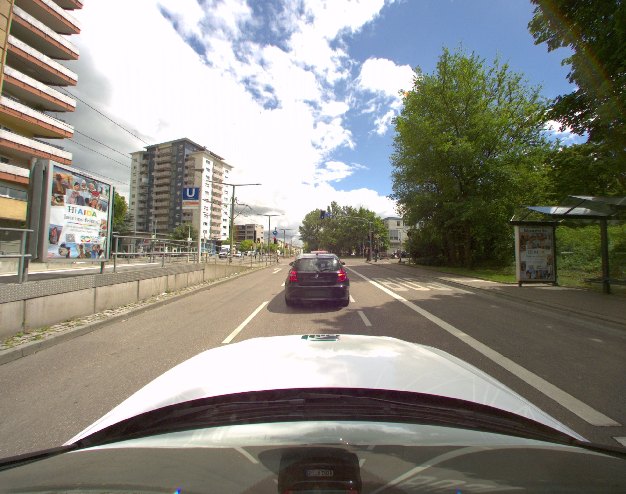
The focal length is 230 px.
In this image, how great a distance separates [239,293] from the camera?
8.19m

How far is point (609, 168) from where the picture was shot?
798 centimetres

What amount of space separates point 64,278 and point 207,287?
4.61 metres

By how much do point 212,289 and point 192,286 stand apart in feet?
2.41

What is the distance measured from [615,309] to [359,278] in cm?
826

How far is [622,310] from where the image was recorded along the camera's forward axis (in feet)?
16.7

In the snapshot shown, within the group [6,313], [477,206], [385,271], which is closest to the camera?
[6,313]

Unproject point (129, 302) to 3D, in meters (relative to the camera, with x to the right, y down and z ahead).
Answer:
(-4.86, 1.46, 6.07)

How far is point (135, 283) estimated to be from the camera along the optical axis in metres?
6.25

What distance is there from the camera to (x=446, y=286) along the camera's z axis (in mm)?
9268

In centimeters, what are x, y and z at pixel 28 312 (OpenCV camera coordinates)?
(-485, 111, 394)

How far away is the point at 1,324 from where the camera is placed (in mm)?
3571

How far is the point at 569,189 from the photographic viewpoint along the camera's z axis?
2329cm

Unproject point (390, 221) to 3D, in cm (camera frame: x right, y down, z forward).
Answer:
(1949, -625, 6214)

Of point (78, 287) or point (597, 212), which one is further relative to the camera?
point (597, 212)

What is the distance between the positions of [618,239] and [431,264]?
33.0 ft

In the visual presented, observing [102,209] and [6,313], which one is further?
[102,209]

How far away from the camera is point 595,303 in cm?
564

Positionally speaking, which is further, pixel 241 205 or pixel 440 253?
pixel 241 205

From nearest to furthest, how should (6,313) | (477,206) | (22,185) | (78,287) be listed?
1. (6,313)
2. (78,287)
3. (477,206)
4. (22,185)

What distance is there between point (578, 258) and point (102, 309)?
19.2 metres

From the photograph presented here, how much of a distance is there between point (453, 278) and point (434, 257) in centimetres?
954

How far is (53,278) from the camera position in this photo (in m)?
4.72
